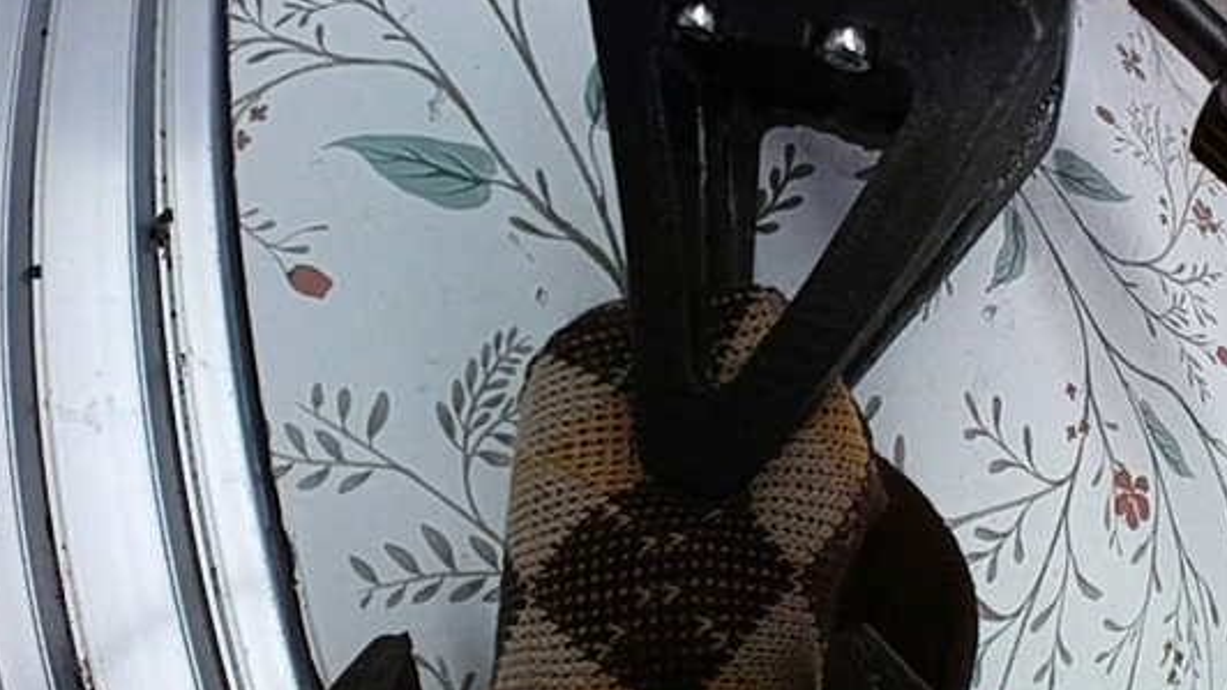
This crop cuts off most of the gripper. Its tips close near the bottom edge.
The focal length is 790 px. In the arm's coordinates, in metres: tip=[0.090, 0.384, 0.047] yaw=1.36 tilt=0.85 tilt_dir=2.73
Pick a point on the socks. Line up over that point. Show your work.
Socks: pixel (670, 631)
Going straight down, the gripper lands at: (623, 668)
Gap right in the picture ≈ 0.004 m
Gap up in the picture ≈ 0.006 m
Picture right, in the arm's axes = (cos(yaw), sin(yaw)) = (cos(1.36), sin(1.36)) = (0.209, 0.978)
Picture up, in the arm's axes = (-sin(yaw), cos(yaw)) = (-0.978, 0.209)
Move = gap right × picture right + gap up × picture up = 0.004 × (0.209, 0.978) + 0.006 × (-0.978, 0.209) = (-0.005, 0.005) m
Target = tip + move = (0.090, 0.384) + (-0.005, 0.005) = (0.085, 0.389) m
Distance to move = √((-0.005)² + 0.005²) = 0.007 m
Already lined up (within 0.02 m)? 0.007 < 0.02, so yes
